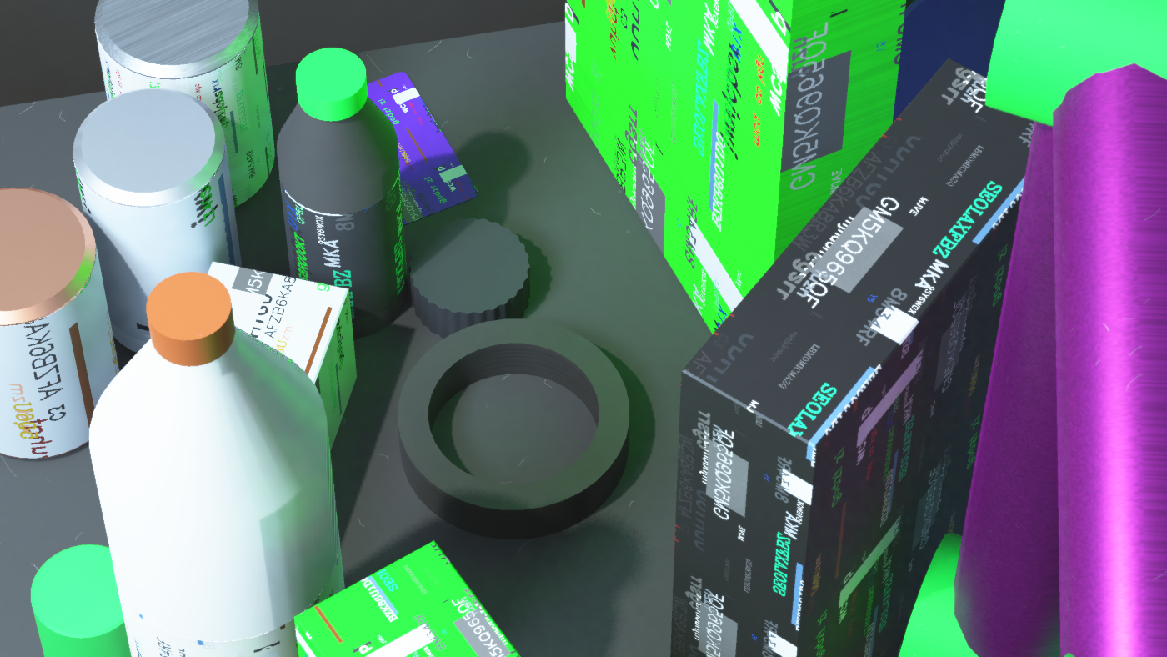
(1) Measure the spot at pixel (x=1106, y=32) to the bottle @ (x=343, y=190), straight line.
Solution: 53 cm.
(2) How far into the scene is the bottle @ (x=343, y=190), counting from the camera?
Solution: 152 cm.
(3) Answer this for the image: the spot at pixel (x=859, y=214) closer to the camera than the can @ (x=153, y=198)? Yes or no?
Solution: Yes.
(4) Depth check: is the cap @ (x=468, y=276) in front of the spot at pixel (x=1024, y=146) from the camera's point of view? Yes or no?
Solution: No.
